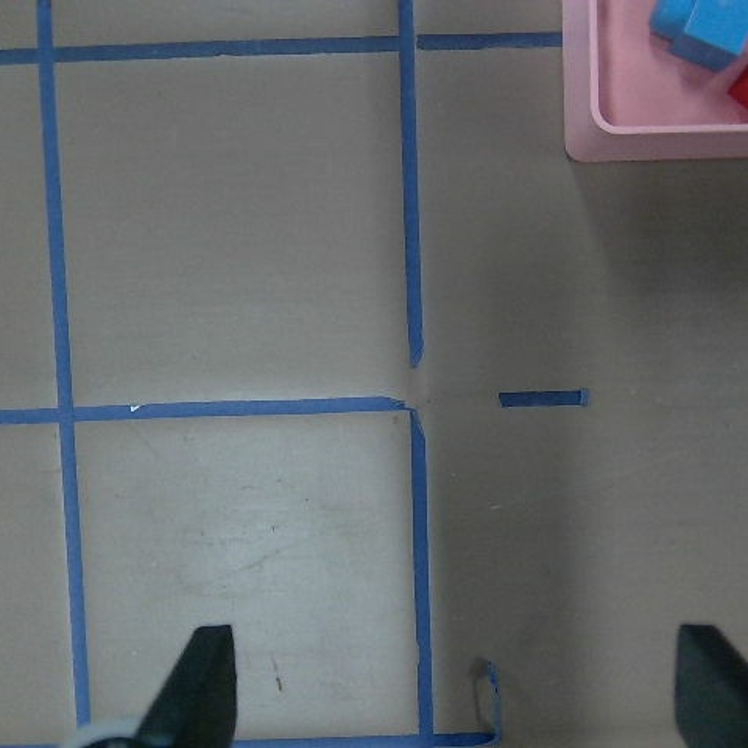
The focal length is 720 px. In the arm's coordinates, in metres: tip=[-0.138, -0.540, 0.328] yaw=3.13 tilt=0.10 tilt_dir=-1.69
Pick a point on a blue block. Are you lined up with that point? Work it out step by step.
Blue block: at (717, 30)
Going straight down, the gripper lands at: (421, 453)
Gap right in the picture: about 0.185 m
Gap up in the picture: about 0.264 m
Picture right, in the arm's axes = (cos(yaw), sin(yaw)) = (cos(3.13), sin(3.13)) = (-1.000, 0.012)
Picture up, in the arm's axes = (-sin(yaw), cos(yaw)) = (-0.012, -1.000)
Move = gap right * picture right + gap up * picture up = 0.185 * (-1.000, 0.012) + 0.264 * (-0.012, -1.000) = (-0.188, -0.262) m
New position = tip + move = (-0.138, -0.540) + (-0.188, -0.262) = (-0.326, -0.802) m
Length of the move = sqrt((-0.188)^2 + (-0.262)^2) = 0.322 m
Lined up (within 0.02 m)? 0.322 >= 0.02, so no
